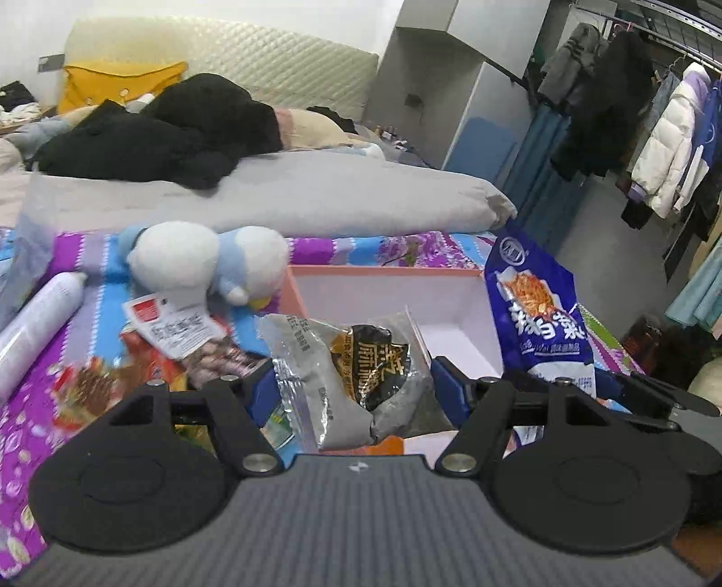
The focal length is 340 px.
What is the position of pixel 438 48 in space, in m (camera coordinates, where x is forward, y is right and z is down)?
(1.776, 0.505, -1.538)

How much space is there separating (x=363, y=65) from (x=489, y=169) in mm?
971

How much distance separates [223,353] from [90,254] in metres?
0.27

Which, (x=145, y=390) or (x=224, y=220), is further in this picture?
(x=224, y=220)

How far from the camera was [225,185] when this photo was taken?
0.67 meters

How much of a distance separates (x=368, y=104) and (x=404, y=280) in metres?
1.84

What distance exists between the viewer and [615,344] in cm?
73.1

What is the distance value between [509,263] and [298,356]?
0.14 metres

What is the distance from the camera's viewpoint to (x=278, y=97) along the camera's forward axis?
1610mm

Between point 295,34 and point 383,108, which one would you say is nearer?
point 295,34

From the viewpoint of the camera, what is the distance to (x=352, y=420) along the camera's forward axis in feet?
0.43

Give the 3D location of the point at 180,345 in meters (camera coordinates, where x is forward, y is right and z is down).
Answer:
(0.346, -0.208, 0.070)

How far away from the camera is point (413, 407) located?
13.9 centimetres

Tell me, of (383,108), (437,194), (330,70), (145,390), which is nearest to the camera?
(145,390)

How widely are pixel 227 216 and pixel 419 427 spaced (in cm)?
54.3

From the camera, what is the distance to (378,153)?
1.19m

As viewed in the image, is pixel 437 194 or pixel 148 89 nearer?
pixel 437 194

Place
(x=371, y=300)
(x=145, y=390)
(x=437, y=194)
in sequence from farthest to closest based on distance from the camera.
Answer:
(x=437, y=194) > (x=371, y=300) > (x=145, y=390)

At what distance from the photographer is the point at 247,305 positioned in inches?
18.61

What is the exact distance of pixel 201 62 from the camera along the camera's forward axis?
1.30m

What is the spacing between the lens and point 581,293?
6.744 ft

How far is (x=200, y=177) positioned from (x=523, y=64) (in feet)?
6.93

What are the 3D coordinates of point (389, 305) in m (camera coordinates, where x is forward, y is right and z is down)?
(0.497, 0.041, 0.031)
